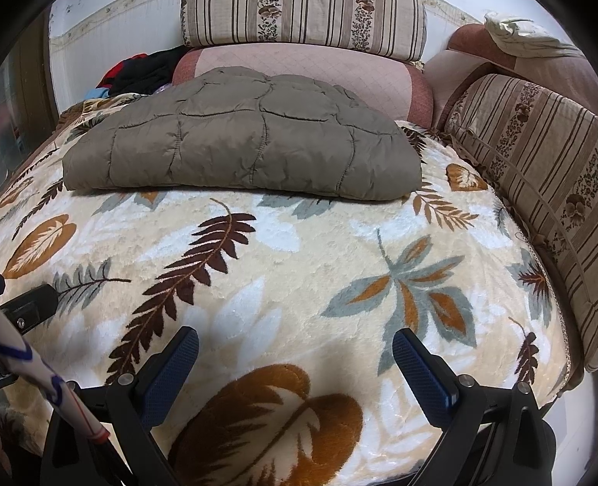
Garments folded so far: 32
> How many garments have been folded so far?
32 garments have been folded so far.
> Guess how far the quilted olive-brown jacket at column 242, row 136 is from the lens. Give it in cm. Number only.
22.9
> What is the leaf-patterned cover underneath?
The leaf-patterned cover is under the quilted grey-brown item.
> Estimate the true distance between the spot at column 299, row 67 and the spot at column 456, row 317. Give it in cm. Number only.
66.1
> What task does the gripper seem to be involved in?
It seems to be folding or tidying a quilted item on a bed.
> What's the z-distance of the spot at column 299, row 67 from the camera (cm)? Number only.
51.9
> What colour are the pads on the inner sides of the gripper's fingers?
Dark blue
